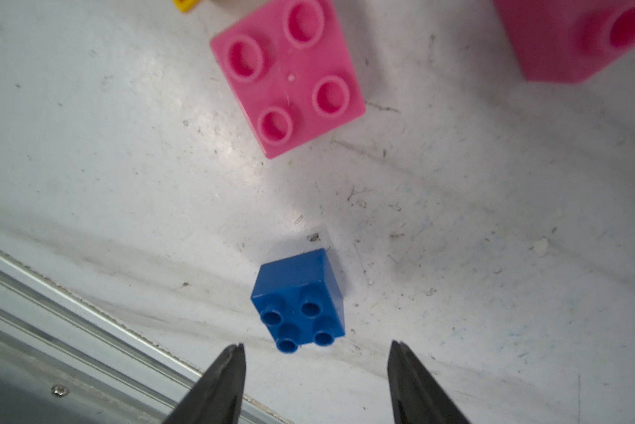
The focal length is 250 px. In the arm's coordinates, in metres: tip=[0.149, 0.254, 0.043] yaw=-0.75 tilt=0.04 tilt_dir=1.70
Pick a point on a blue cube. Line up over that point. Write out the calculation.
Blue cube: pixel (300, 298)
Going straight down, the gripper lands at: (317, 339)
Error right in the picture ≈ -0.007 m
Error up in the picture ≈ 0.019 m
Picture right, in the arm's axes = (cos(yaw), sin(yaw)) = (cos(-0.75), sin(-0.75)) = (0.732, -0.682)
Picture up, in the arm's axes = (-sin(yaw), cos(yaw)) = (0.682, 0.732)
Move = error right × picture right + error up × picture up = -0.007 × (0.732, -0.682) + 0.019 × (0.682, 0.732) = (0.008, 0.019) m
New position = tip + move = (0.149, 0.254) + (0.008, 0.019) = (0.157, 0.273) m
Length of the move = √(0.008² + 0.019²) = 0.021 m
Lined up to begin with (within 0.02 m)? 0.021 ≥ 0.02, so no
